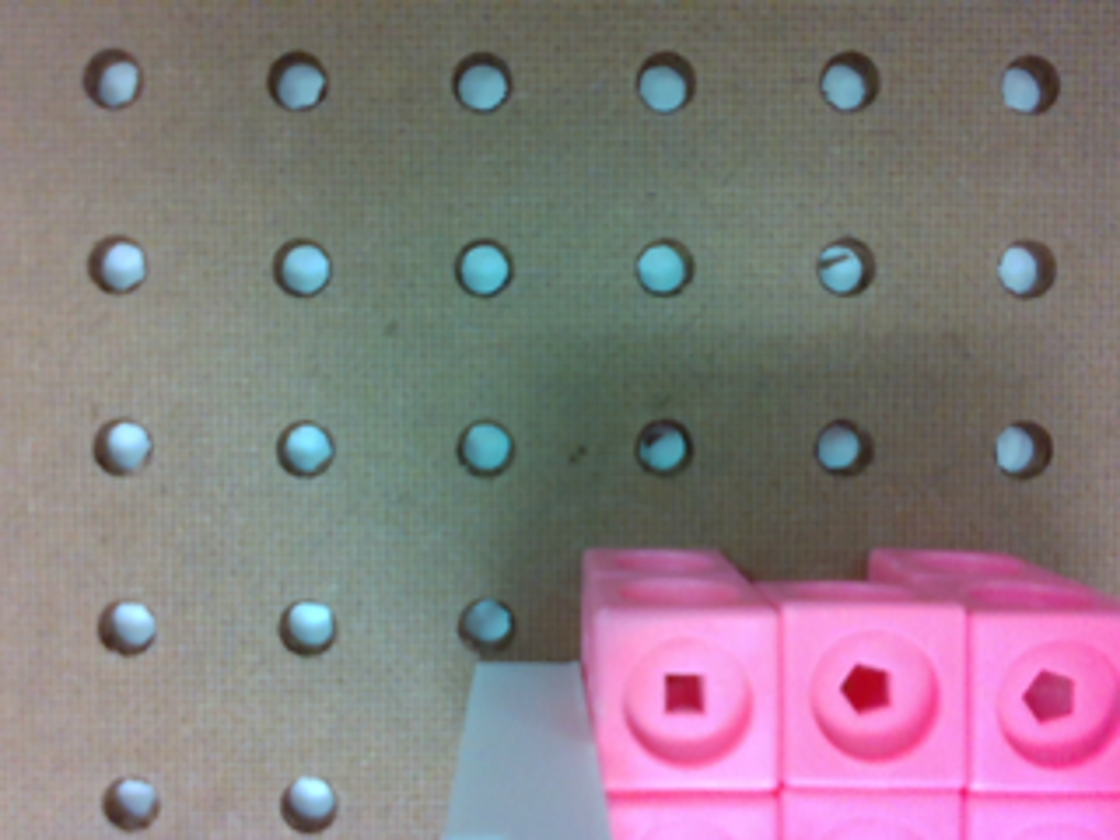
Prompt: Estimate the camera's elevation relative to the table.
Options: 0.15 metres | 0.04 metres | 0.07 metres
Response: 0.15 metres

